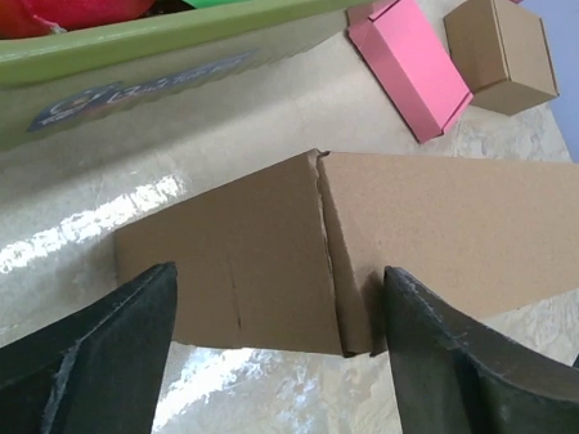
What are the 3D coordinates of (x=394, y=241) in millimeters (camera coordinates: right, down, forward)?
(34, 8, 162)

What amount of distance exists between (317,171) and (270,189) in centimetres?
2.2

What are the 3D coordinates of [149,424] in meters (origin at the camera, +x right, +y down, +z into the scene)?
(-0.034, 0.051, 0.126)

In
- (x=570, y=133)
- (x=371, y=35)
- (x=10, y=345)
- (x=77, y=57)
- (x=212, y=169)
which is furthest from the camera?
(x=570, y=133)

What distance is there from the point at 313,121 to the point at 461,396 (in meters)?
0.339

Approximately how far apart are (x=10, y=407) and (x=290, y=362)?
0.952 ft

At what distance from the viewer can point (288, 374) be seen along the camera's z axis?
34.1 cm

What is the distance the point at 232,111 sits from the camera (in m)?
0.355

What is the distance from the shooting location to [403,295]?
0.120 m

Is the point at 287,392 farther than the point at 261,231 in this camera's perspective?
Yes

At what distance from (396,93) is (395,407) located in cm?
26.9

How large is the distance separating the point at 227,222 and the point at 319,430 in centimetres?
21.6

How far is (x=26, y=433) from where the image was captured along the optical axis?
69 millimetres

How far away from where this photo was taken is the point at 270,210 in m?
0.172

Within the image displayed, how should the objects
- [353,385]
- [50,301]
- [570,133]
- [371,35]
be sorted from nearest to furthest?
1. [50,301]
2. [353,385]
3. [371,35]
4. [570,133]

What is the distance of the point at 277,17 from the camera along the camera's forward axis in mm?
174

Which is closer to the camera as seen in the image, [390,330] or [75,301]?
[390,330]

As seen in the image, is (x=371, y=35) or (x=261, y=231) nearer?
(x=261, y=231)

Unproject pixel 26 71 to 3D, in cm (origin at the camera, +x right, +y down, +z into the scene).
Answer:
(-6.3, -3.5, 12.0)

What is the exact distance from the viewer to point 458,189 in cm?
18.8

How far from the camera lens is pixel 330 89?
419 mm

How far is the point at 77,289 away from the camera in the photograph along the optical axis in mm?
274

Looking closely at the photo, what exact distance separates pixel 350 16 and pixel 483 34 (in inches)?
11.21
